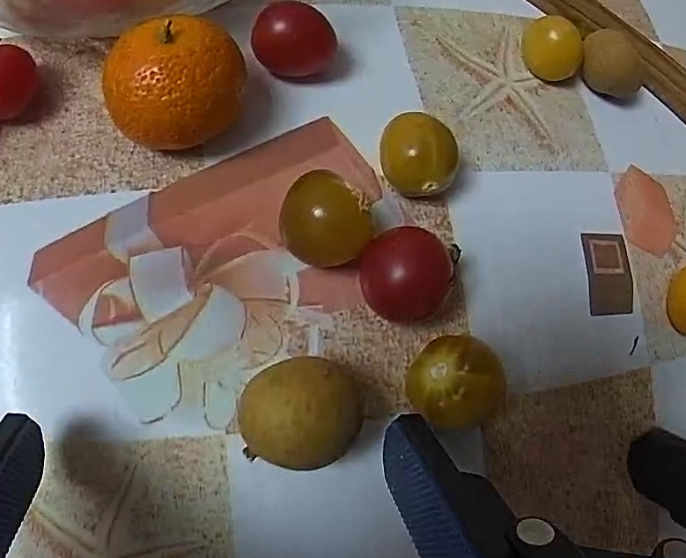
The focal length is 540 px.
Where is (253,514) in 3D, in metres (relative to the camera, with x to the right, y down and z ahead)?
(-0.020, 0.057, 0.122)

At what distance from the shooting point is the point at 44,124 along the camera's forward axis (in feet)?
0.440

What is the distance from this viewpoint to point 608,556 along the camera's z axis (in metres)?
0.077

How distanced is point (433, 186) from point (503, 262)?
0.032m

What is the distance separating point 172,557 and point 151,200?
0.091m

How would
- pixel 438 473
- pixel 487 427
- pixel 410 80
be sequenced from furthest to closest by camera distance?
pixel 410 80 → pixel 487 427 → pixel 438 473

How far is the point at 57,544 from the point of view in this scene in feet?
0.357

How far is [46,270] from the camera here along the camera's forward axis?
4.87 inches

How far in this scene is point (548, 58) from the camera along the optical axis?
0.163 m

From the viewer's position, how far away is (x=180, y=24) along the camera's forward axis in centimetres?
11.8

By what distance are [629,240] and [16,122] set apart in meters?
0.195

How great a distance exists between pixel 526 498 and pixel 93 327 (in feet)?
0.408

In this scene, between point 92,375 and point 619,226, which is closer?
point 92,375

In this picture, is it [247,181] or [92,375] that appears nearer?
[92,375]

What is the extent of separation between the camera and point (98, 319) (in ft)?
0.407

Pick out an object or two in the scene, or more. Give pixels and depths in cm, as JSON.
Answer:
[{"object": "tan longan", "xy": [613, 63], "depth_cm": 16.1}, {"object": "mandarin", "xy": [173, 82], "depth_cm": 11.5}]

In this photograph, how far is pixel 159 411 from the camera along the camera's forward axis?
123mm

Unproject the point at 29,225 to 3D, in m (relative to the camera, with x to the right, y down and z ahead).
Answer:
(-0.082, -0.014, 0.125)
